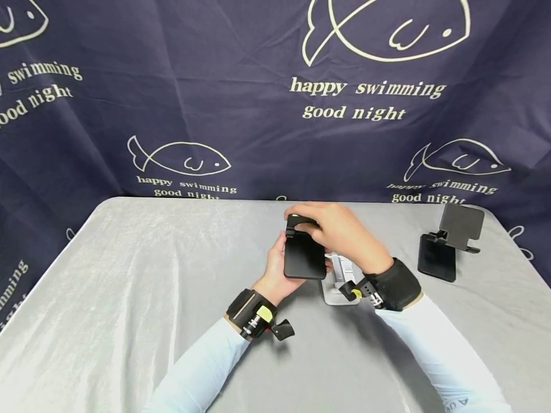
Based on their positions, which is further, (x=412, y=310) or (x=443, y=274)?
(x=443, y=274)

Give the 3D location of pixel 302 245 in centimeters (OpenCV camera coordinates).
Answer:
(4.7, 7.7, 47.5)

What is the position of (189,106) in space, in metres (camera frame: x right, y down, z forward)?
(-0.158, -0.202, 0.487)

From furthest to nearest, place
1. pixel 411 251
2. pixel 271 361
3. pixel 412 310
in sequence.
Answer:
pixel 411 251
pixel 271 361
pixel 412 310

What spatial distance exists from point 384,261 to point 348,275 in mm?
191

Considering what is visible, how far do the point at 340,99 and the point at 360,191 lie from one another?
311 mm

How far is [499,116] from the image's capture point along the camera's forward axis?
0.532 meters

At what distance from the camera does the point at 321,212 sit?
37.7 centimetres

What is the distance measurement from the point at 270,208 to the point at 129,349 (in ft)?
1.398

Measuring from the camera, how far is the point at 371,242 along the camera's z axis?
0.363 meters

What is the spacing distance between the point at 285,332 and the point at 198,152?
425 millimetres

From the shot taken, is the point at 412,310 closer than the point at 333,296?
Yes

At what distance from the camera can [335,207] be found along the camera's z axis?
38.1cm

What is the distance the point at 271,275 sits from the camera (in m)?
0.440

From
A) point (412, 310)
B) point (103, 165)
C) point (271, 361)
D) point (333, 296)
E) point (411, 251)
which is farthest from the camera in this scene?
point (103, 165)

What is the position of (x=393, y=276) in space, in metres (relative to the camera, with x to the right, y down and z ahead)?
(0.150, 0.098, 0.340)

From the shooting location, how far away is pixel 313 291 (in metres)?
0.518

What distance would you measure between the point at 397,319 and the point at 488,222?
48.8 centimetres

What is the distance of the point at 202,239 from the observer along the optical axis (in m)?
0.612

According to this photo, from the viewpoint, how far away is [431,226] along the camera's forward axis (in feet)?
2.180

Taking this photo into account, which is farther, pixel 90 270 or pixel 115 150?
pixel 115 150

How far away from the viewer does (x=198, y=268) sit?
56.0 cm

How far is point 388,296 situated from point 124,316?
1.452ft
